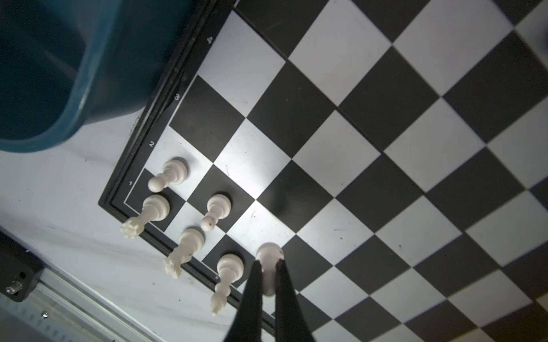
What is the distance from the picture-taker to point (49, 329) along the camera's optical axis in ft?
0.795

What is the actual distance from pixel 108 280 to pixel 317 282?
0.717ft

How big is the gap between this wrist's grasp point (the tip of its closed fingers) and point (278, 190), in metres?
0.045

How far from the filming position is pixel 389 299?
13.8 cm

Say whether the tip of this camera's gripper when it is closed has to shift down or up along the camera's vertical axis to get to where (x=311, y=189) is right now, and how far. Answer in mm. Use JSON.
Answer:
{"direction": "up", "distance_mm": 34}

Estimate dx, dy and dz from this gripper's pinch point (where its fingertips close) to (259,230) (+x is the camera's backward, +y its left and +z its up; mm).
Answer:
(-40, 5, 6)

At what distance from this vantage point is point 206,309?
0.198 meters

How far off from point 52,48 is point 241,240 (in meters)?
0.181

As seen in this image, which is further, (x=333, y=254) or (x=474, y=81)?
(x=333, y=254)

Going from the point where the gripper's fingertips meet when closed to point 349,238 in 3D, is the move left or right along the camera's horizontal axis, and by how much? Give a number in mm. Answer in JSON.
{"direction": "right", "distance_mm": 56}

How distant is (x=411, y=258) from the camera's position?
0.126 metres

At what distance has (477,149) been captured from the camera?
0.334 ft

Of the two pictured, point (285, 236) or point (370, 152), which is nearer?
point (370, 152)

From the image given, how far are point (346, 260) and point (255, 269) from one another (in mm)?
79

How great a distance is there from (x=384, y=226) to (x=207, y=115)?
128 millimetres

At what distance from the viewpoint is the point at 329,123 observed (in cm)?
10.7

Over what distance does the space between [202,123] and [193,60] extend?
0.033m

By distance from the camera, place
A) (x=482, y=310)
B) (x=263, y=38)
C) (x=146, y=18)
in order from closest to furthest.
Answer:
(x=146, y=18)
(x=263, y=38)
(x=482, y=310)

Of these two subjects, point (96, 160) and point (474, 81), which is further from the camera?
point (96, 160)

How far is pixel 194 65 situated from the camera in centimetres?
10.8

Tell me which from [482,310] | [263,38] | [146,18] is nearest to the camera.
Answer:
[146,18]

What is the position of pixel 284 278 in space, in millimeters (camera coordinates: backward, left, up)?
(-79, -7, -45)

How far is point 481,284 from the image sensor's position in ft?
0.412

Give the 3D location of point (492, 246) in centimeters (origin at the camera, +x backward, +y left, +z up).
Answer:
(-11.7, -13.7, -4.8)

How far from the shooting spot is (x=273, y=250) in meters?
0.096

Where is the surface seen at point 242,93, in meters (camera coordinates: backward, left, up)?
(-0.109, 0.014, 0.036)

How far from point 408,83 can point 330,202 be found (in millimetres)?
73
